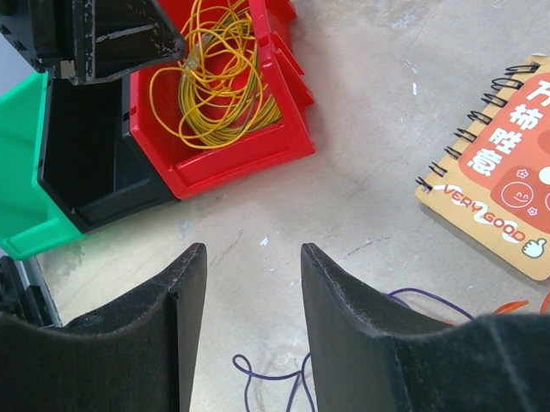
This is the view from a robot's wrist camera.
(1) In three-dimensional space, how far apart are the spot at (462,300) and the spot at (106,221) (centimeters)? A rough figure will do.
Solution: I get 29 cm.
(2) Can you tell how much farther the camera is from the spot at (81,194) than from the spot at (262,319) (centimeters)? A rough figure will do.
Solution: My estimate is 8 cm.
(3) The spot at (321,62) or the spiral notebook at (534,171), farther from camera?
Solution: Farther: the spot at (321,62)
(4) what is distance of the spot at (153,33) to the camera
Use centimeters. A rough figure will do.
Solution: It's 22 cm away.
